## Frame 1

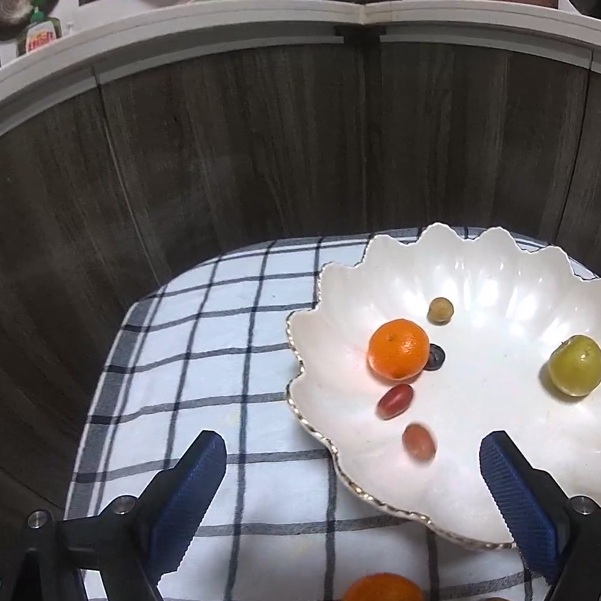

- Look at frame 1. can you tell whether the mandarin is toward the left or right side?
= right
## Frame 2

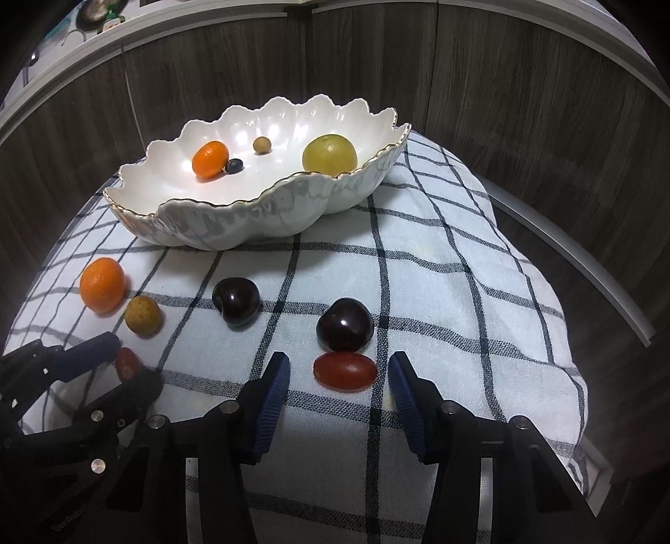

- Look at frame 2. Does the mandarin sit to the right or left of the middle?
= left
